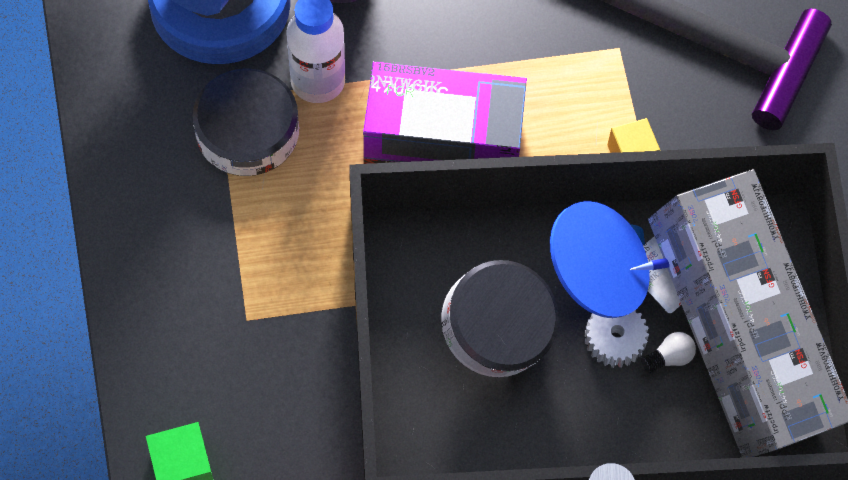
the gear seen at <613, 345> distance from viewpoint (metres): 1.43
the hammer seen at <746, 49> distance to camera (metres): 1.54
the can seen at <246, 122> camera depth (metres): 1.48
